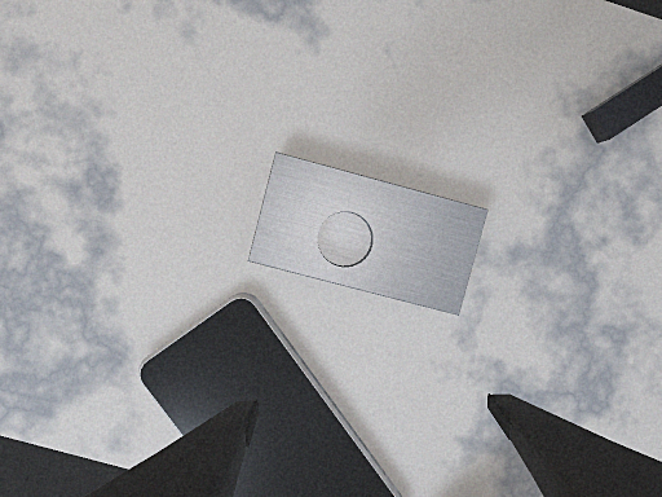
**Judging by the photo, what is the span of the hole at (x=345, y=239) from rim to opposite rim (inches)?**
1.1 inches.

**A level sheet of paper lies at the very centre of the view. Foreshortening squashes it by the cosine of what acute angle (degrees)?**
3°.

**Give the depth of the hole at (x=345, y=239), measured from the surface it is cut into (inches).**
0.3 inches.

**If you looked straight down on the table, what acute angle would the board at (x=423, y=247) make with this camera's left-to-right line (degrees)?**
15°.

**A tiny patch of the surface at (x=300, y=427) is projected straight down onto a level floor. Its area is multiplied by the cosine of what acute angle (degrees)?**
0°.

